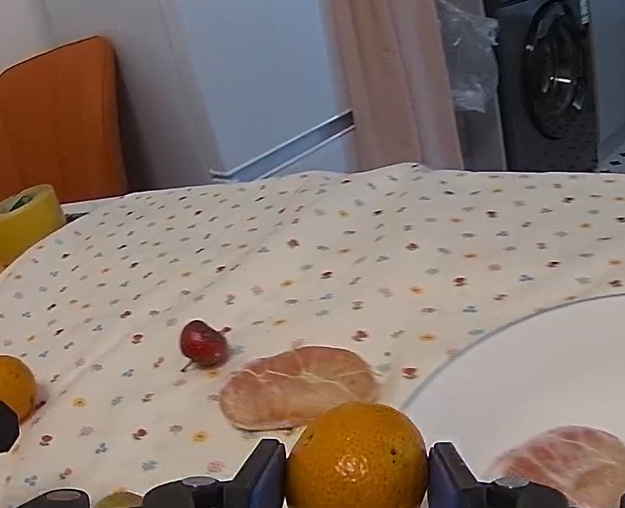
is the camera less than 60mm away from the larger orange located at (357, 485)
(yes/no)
no
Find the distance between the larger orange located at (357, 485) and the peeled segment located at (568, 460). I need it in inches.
4.3in
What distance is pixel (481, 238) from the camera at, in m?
0.384m
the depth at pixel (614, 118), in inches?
83.1in
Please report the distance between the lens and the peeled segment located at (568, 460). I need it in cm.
19.2cm
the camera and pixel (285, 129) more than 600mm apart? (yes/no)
yes
